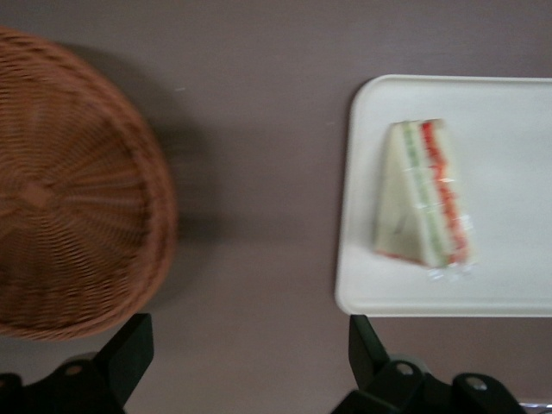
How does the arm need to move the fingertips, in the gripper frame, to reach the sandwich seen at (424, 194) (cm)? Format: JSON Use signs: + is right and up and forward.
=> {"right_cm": 15.4, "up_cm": 4.2, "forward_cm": 16.6}
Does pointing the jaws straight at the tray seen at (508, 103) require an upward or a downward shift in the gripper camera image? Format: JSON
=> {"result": "up"}
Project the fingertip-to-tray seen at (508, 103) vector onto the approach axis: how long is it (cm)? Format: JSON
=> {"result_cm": 18.6}
